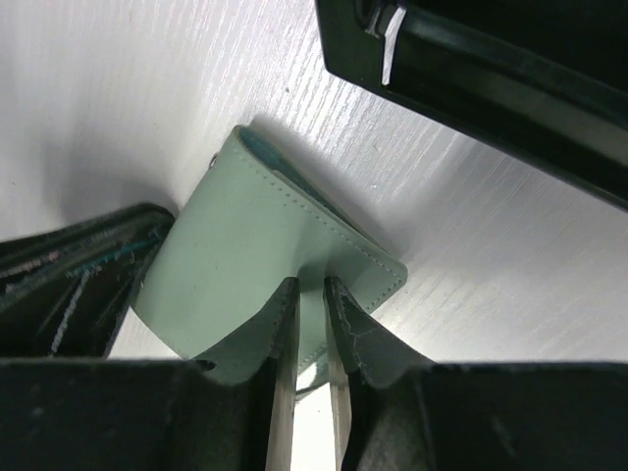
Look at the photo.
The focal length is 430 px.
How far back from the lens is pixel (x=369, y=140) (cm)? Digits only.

13.4

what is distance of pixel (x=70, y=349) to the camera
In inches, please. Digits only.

6.7

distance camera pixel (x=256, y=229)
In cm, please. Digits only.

15.4

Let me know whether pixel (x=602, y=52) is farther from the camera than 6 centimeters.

yep

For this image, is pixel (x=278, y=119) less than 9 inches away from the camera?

yep

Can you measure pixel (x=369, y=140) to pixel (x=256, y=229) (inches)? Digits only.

2.0

